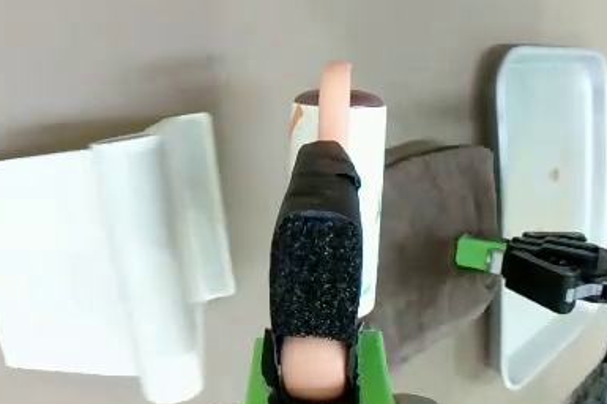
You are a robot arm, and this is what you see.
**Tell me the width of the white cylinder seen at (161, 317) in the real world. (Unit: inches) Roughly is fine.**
1

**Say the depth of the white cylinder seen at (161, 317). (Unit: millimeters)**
215

